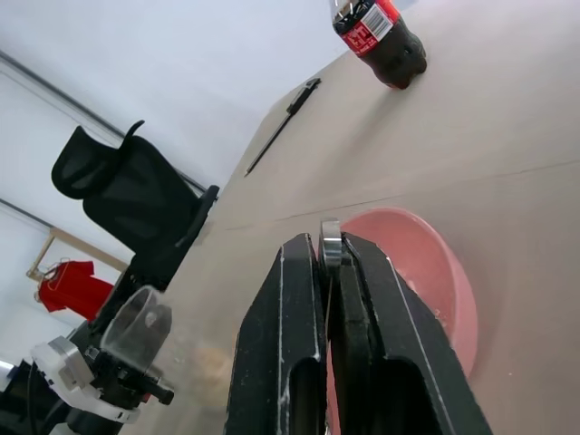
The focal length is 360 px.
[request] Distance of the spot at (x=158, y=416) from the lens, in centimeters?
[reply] about 41.6 cm
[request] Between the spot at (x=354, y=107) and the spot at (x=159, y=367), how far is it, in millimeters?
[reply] about 400 mm
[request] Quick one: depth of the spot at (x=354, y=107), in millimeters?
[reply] about 496 mm
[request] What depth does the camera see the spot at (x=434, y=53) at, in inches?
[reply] about 16.0 in
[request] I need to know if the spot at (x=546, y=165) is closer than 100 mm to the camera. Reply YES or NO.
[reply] NO
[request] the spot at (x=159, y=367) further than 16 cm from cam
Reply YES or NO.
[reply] YES
